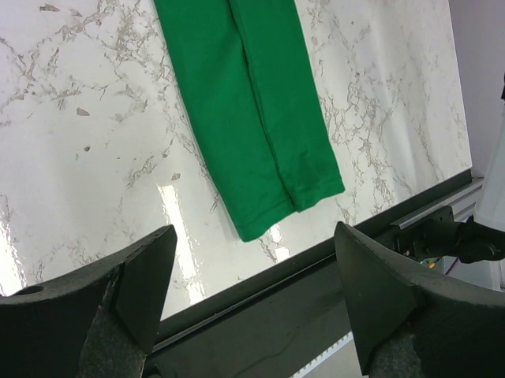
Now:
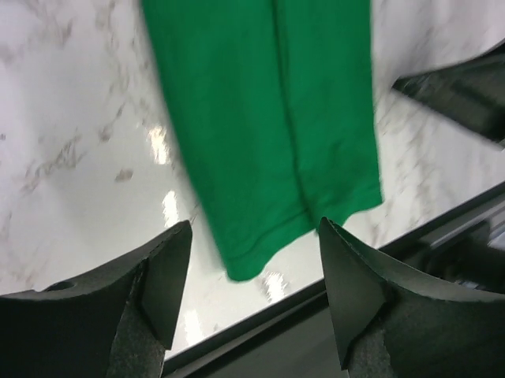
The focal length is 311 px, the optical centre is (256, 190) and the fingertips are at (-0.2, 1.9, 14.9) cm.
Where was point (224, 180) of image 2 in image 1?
[232, 177]
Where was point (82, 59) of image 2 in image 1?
[152, 116]
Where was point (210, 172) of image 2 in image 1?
[223, 172]
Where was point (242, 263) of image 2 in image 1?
[249, 228]
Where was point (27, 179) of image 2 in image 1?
[129, 180]
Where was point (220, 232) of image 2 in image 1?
[234, 209]
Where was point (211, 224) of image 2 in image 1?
[227, 205]
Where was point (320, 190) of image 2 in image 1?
[296, 183]
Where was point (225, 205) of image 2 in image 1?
[234, 191]
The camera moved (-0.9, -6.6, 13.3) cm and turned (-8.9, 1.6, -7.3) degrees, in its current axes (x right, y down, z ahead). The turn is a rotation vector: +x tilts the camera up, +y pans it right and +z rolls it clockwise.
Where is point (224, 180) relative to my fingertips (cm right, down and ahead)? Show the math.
Match in image 1: (232, 177)
Lens distortion: small
With the camera's turn undone = (232, 177) rotated by (8.9, -1.6, 7.3) degrees = (228, 124)
Parallax in y = 124 - 180 = -56 px
Pixels from centre = 124 - 190 = -66 px
Depth = (focal length * move down - pixels from centre * move ahead) / parallax = (311 * (-6.6) - (-66) * 13.3) / (-56) = (-2052.6 - (-877.8)) / (-56) = -1174.8 / (-56) = 21.0 cm
Right of the camera = (x - centre x) * depth / focal length = (224 - 256) * 21.0 / 311 = -2.2 cm
Down from the camera = (y - centre y) * depth / focal length = (180 - 190) * 21.0 / 311 = -0.7 cm
From the fingertips = (right, down, depth) - fingertips = (-2.2, -0.7, 21.0) - (-0.2, 1.9, 14.9) = (-2.0, -2.6, 6.1) cm
If I closed now, would that point be between the fingertips? no
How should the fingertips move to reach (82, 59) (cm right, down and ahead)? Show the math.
Match in image 1: (152, 116)
Lens distortion: small
With the camera's turn undone = (152, 116) rotated by (8.9, -1.6, 7.3) degrees = (150, 47)
Parallax in x = 150 - 82 = 68 px
Pixels from centre = 150 - 256 = -106 px
Depth = (focal length * move right - pixels from centre * move ahead) / parallax = (311 * (-0.9) - (-106) * 13.3) / 68 = (-279.9 - (-1409.8)) / 68 = 1129.9 / 68 = 16.6 cm
Right of the camera ~ -9.5 cm
Down from the camera ~ -7.1 cm
From the fingertips = (right, down, depth) - fingertips = (-9.5, -7.1, 16.6) - (-0.2, 1.9, 14.9) = (-9.3, -9.0, 1.7) cm
If I closed now, would that point be between the fingertips? no
